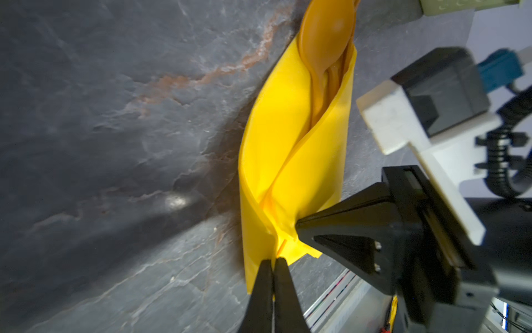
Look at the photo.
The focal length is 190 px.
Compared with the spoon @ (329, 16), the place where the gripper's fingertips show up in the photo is lower.
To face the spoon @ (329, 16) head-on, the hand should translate 4 cm right and 11 cm up.
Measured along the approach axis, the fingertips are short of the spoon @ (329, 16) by 9 cm.
